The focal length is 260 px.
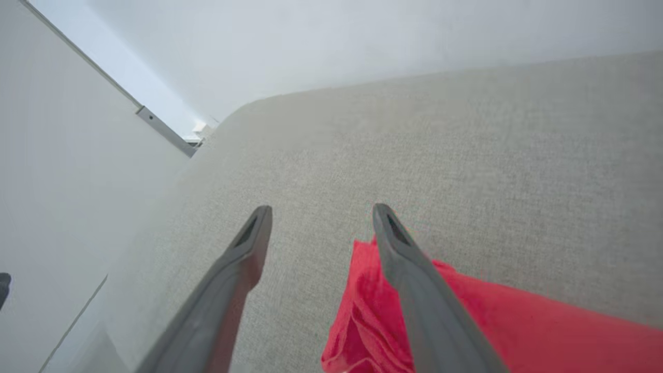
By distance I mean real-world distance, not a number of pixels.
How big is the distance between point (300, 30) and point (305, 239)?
0.498 m

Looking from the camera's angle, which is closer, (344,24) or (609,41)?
(609,41)

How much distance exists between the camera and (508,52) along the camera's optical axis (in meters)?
0.409

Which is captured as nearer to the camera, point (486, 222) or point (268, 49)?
point (486, 222)

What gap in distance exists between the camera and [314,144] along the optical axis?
335 mm

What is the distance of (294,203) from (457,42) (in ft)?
1.336

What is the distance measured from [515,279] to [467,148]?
0.122 metres

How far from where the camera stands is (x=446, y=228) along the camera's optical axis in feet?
0.640

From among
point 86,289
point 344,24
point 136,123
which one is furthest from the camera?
point 136,123

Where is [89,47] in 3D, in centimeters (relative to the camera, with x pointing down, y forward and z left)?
(-55.1, 83.3, 83.8)

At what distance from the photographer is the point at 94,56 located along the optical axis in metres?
0.849

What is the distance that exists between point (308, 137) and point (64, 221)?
0.932m

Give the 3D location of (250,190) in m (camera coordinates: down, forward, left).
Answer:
(-0.022, 0.340, 0.109)

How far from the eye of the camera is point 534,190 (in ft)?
0.596

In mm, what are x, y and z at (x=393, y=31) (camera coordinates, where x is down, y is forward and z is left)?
(-320, 461, -113)

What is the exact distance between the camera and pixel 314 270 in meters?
0.228

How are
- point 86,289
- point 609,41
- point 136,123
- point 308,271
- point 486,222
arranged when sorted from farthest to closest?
point 136,123, point 86,289, point 609,41, point 308,271, point 486,222

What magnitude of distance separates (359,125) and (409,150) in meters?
0.090

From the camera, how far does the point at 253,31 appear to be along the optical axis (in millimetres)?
589

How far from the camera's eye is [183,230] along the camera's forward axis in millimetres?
372

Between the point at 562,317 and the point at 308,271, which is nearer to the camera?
the point at 562,317

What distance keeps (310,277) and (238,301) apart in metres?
0.154

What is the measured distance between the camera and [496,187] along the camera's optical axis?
0.196 meters
